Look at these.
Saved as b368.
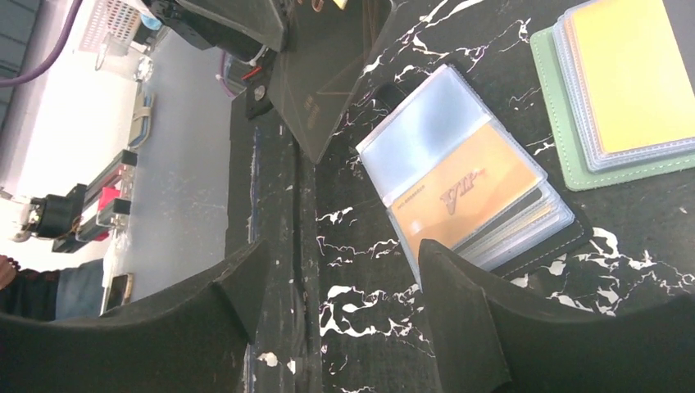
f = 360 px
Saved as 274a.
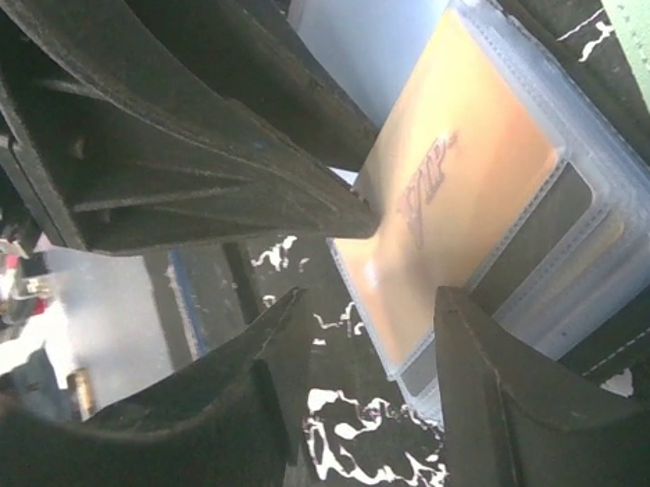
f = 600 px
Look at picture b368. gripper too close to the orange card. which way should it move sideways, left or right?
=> left
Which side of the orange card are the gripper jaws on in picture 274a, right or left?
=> left
